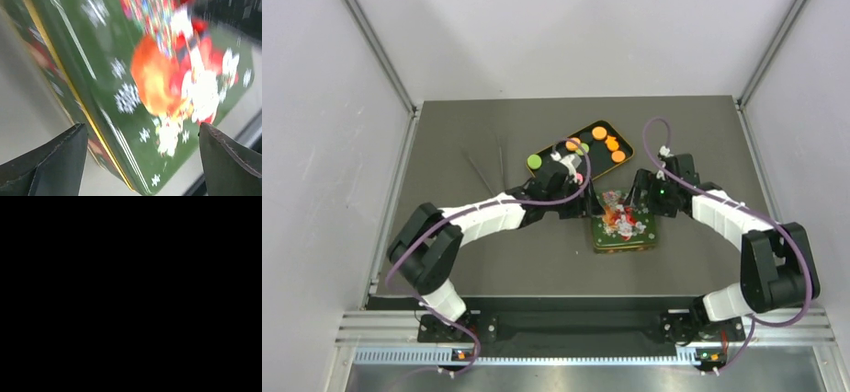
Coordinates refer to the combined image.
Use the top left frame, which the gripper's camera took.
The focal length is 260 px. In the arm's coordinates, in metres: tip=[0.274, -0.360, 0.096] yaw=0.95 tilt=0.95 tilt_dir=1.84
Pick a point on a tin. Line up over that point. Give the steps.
Tin: pixel (144, 56)
Where the gripper would land: (120, 122)
Offset right in the picture ~ 0.018 m
Offset up in the picture ~ 0.041 m
Picture right, in the arm's axes = (cos(yaw), sin(yaw)) = (cos(0.95), sin(0.95)) = (0.582, 0.813)
Picture up, in the arm's axes = (-sin(yaw), cos(yaw)) = (-0.813, 0.582)
Move = offset right * picture right + offset up * picture up = 0.018 * (0.582, 0.813) + 0.041 * (-0.813, 0.582) = (-0.023, 0.038) m
Goal = tip + move = (0.274, -0.360) + (-0.023, 0.038) = (0.251, -0.322) m
Distance to move = sqrt((-0.023)**2 + 0.038**2) = 0.044 m
Lined up to begin with (within 0.02 m)? 0.044 >= 0.02, so no
